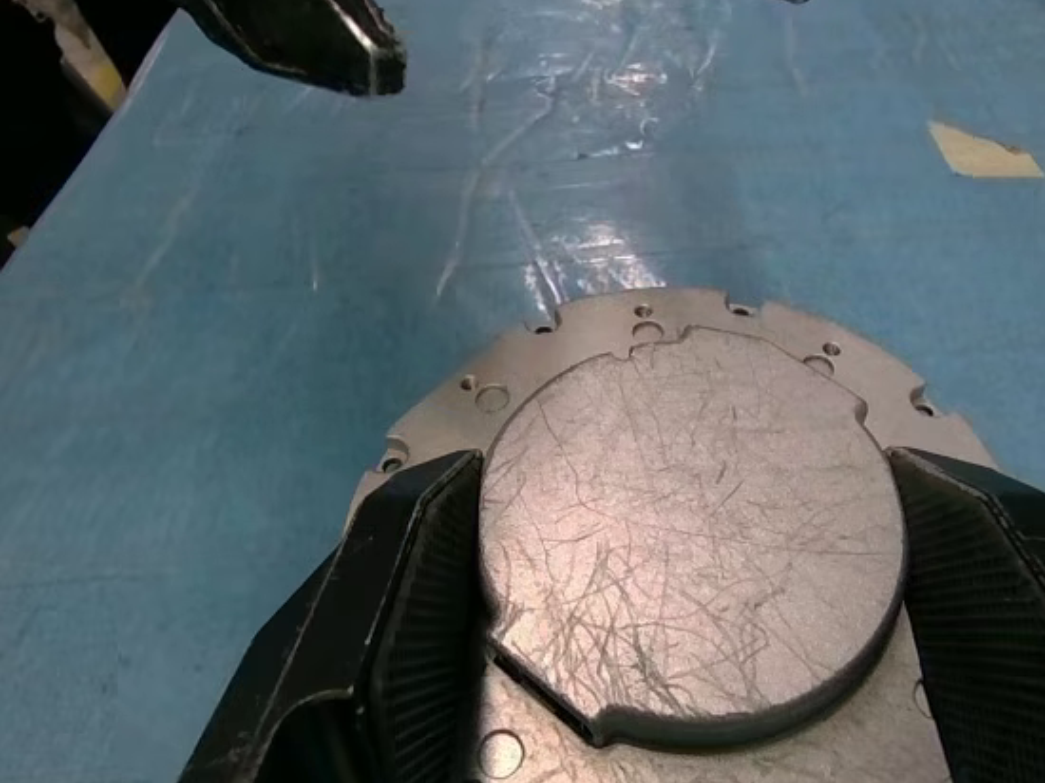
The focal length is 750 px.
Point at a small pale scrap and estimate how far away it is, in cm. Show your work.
Position in the image: (977, 156)
Opposite edges: (936, 144), (1041, 178)
Size in the image = sqrt((1041 - 936)^2 + (178 - 144)^2) = 110 px
Physical size ≈ 2.8 cm
Depth = focal length * physical size / size in the image = 750 * 2.8 / 110 = 19.1 cm
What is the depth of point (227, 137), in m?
0.224
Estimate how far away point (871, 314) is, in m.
0.168
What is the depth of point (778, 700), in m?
0.074
